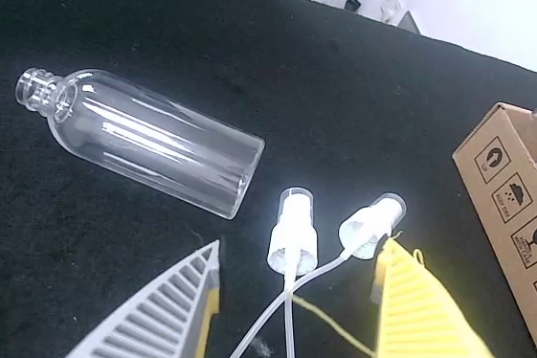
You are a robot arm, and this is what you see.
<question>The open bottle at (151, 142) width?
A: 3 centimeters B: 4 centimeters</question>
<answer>B</answer>
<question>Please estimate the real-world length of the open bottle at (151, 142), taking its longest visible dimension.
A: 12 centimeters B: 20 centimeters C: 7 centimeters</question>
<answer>A</answer>
